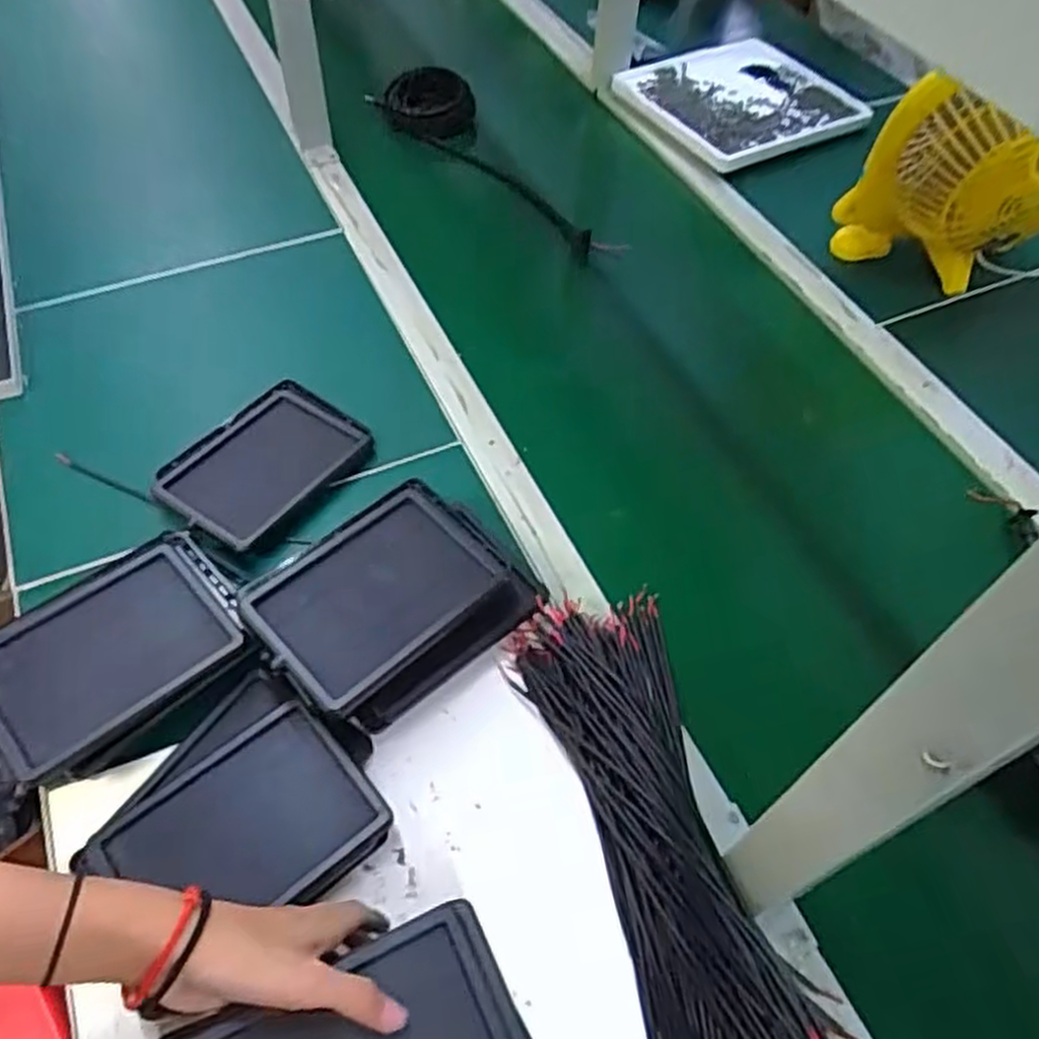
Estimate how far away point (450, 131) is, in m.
1.09
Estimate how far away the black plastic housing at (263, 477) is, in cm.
72.5
